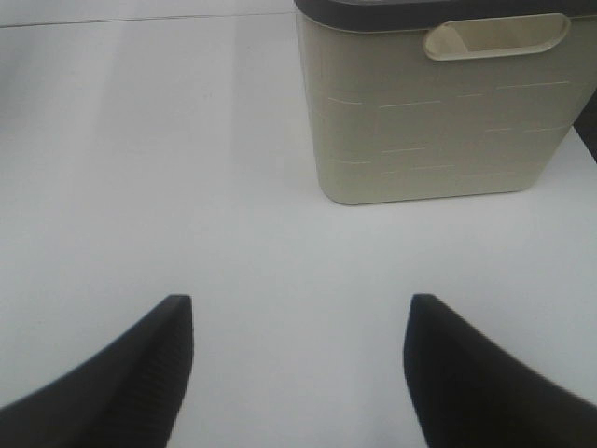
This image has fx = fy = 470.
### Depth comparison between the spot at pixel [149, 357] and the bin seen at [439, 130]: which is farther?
The bin seen at [439, 130]

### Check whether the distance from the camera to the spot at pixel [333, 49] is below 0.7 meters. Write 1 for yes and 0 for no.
1

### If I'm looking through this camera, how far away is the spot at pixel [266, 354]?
0.361 meters

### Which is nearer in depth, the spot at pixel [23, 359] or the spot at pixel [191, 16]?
The spot at pixel [23, 359]

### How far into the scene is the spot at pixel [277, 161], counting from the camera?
0.489 meters

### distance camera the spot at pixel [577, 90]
0.332 meters

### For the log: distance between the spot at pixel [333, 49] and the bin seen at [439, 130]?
0.112 meters

